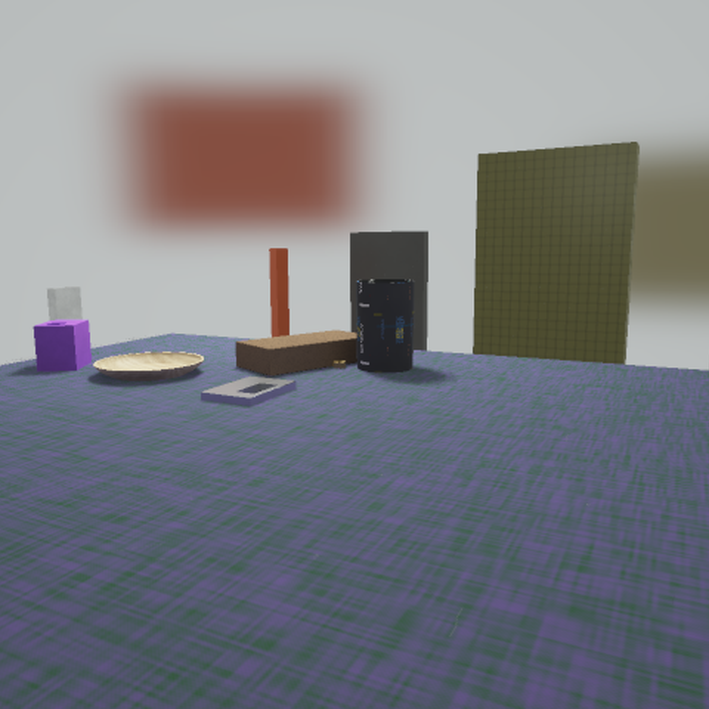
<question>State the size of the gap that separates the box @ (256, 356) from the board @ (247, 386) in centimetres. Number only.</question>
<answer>4.7</answer>
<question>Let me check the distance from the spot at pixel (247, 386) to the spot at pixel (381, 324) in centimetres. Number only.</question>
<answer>20.4</answer>
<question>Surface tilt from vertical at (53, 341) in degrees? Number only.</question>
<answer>0</answer>
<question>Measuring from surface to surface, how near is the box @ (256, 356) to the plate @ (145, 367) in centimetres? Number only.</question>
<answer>4.5</answer>
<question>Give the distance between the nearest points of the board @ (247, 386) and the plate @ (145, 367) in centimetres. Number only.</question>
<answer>8.6</answer>
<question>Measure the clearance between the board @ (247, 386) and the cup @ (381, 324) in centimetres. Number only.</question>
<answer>13.1</answer>
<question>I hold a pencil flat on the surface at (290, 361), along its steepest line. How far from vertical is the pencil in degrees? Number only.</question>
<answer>0</answer>
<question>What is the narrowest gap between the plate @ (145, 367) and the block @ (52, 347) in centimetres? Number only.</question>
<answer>4.1</answer>
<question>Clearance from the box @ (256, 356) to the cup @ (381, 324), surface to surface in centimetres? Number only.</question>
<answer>1.4</answer>
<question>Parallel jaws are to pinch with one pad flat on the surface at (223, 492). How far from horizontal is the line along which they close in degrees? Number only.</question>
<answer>90</answer>
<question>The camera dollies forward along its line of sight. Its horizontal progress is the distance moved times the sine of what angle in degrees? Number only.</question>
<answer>80</answer>
